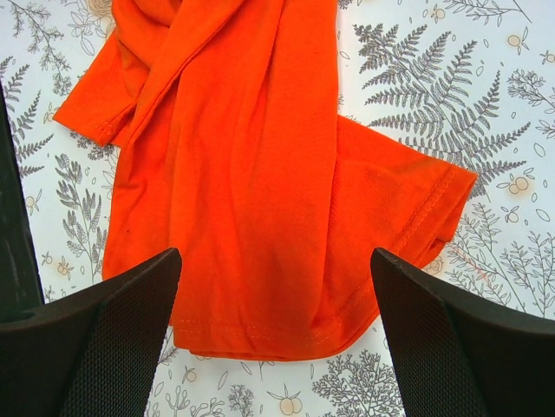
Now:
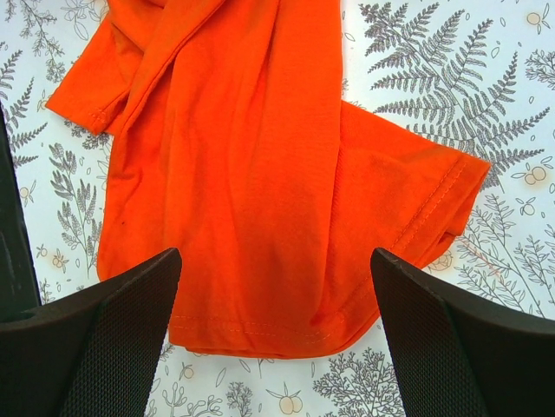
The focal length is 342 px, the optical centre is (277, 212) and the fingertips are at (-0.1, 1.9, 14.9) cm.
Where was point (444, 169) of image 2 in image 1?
[434, 180]
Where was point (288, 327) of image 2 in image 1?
[288, 330]
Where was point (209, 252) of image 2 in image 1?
[212, 258]
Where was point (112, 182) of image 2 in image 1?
[118, 192]
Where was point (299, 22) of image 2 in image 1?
[297, 41]
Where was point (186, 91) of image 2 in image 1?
[191, 105]
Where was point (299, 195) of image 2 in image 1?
[298, 203]
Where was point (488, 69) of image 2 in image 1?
[474, 86]
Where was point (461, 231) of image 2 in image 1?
[451, 238]
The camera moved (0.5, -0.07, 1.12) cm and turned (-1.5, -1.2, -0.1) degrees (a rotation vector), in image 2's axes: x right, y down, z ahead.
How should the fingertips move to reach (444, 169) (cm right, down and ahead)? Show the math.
Same point in image 1: (434, 180)
Lens distortion: small
With the camera's turn undone = (434, 180) rotated by (1.5, 1.2, 0.1) degrees = (443, 171)
Disparity in y = 171 - 169 = 2 px, too small to triangulate
Estimated depth ≈ 20.5 cm
Right of the camera = (x - centre x) * depth / focal length = (444 - 277) * 20.5 / 342 = 10.0 cm
Down from the camera = (y - centre y) * depth / focal length = (169 - 212) * 20.5 / 342 = -2.6 cm
Offset = (right, down, depth) - fingertips = (10.0, -2.6, 20.5) - (-0.1, 1.9, 14.9) = (10.1, -4.5, 5.6) cm
Between the fingers? no
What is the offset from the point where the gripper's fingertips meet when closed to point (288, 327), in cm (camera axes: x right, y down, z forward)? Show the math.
Same point in image 1: (288, 330)
Lens distortion: small
With the camera's turn undone = (288, 330) rotated by (1.5, 1.2, 0.1) degrees = (295, 320)
Disparity in x = 295 - 288 = 7 px, too small to triangulate
Estimated depth ≈ 21.4 cm
Right of the camera = (x - centre x) * depth / focal length = (288 - 277) * 21.4 / 342 = 0.7 cm
Down from the camera = (y - centre y) * depth / focal length = (327 - 212) * 21.4 / 342 = 7.2 cm
Offset = (right, down, depth) - fingertips = (0.7, 7.2, 21.4) - (-0.1, 1.9, 14.9) = (0.8, 5.3, 6.5) cm
Between the fingers? no
